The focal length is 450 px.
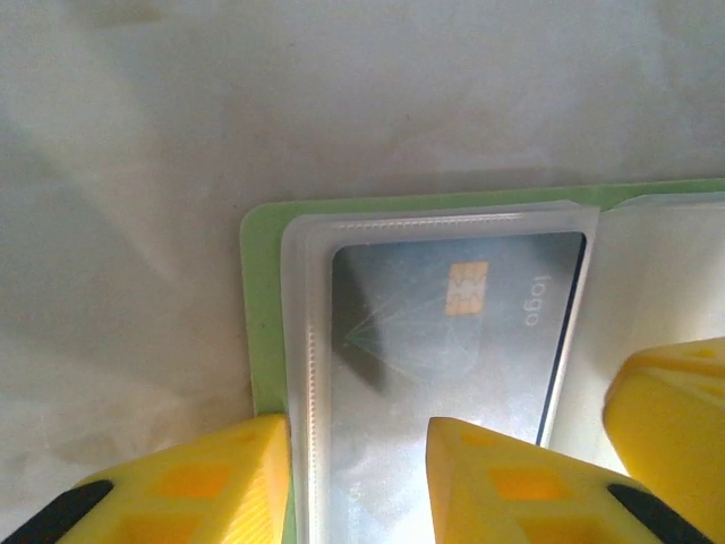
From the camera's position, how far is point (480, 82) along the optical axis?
0.083 m

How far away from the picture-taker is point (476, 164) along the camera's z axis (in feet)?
0.292

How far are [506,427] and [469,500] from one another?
0.205 feet

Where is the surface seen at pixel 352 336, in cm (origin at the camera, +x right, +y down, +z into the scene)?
(0.0, 1.3, 9.4)

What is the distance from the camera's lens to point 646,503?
2.32 inches

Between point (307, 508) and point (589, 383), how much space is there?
0.081m

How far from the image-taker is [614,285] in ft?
0.369

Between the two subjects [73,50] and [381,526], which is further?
[381,526]

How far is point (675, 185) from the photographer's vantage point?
108mm

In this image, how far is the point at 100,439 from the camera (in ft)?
0.276

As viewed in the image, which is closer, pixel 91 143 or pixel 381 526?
pixel 91 143

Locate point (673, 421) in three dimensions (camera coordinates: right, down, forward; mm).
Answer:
(57, 26, 79)

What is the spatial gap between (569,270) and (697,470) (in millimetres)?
47

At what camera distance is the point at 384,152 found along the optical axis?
82 mm

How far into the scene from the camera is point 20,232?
0.068 metres

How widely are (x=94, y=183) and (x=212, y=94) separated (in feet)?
0.075

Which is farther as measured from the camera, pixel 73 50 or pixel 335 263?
pixel 335 263

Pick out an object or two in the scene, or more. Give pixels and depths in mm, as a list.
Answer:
- grey credit card (453,329): 101 mm
